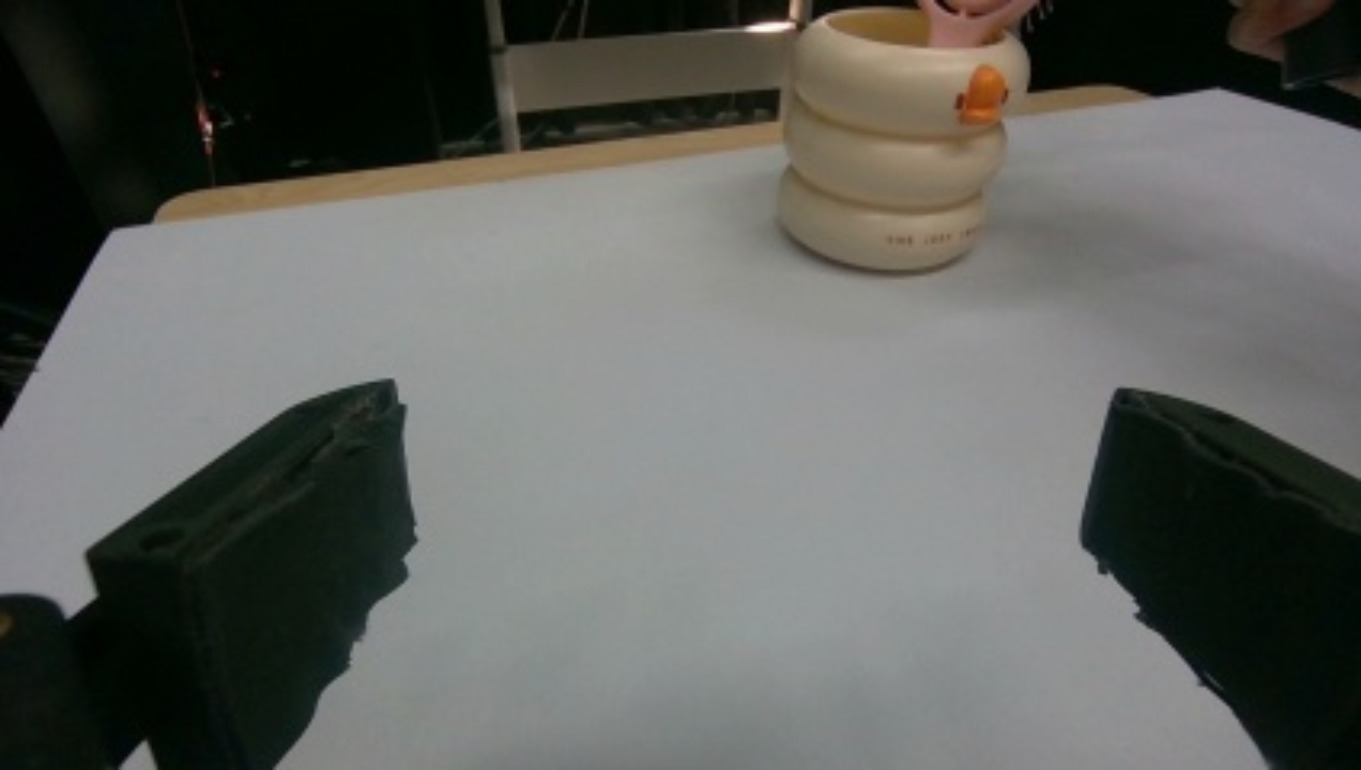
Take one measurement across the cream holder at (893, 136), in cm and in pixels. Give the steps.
Actual size ≈ 9.7 cm
Edge pixels: (787, 113), (999, 166)
Size in the image = sqrt((999 - 787)^2 + (166 - 113)^2) = 219 px
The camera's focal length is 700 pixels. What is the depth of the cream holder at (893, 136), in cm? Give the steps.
Depth = focal length * actual size / size in the image = 700 * 9.7 / 219 = 31.0 cm
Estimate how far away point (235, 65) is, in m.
1.62
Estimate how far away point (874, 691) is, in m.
0.17
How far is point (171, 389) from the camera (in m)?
0.26
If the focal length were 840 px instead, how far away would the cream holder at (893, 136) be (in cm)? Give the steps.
Depth = focal length * actual size / size in the image = 840 * 9.7 / 219 = 37.2 cm
